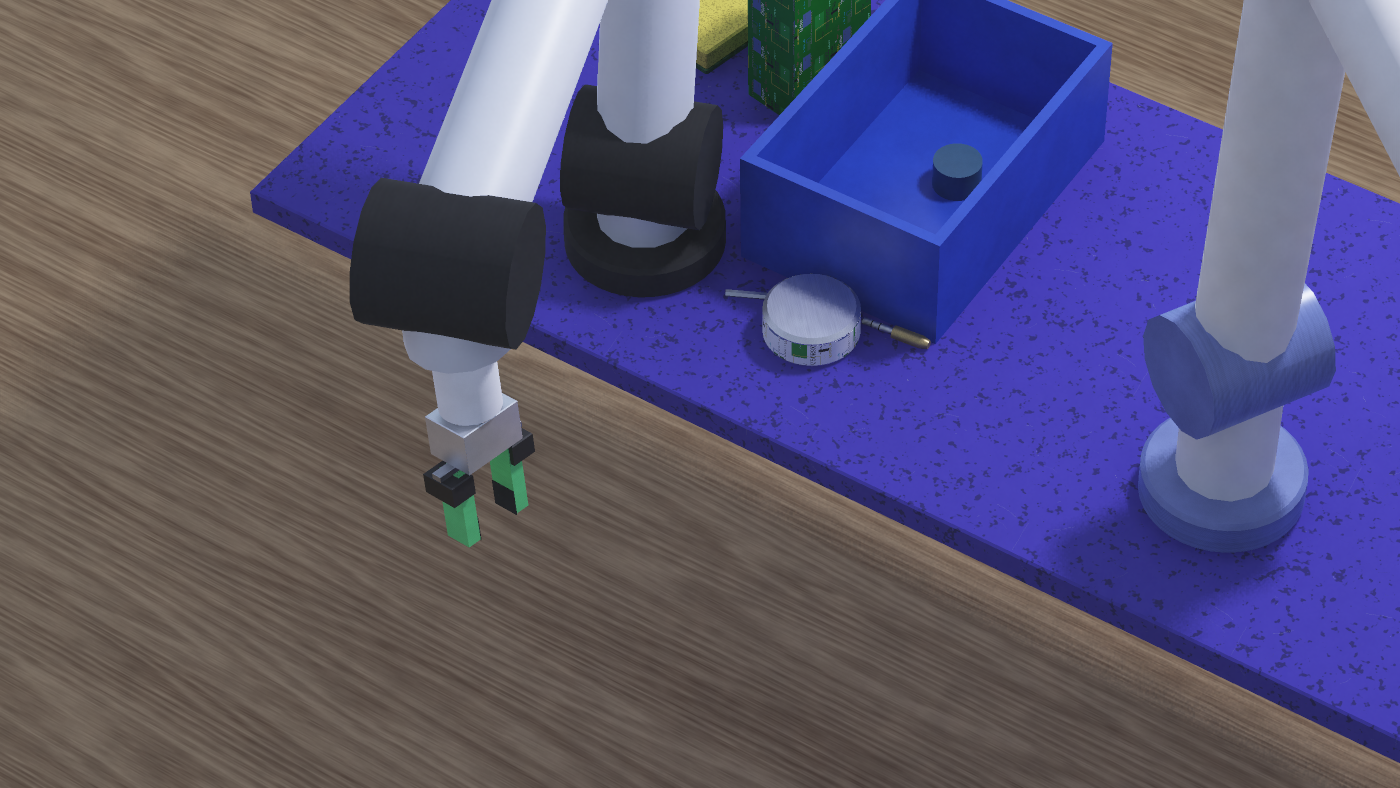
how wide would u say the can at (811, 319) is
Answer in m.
0.08 m
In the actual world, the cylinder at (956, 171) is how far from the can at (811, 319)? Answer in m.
0.23 m
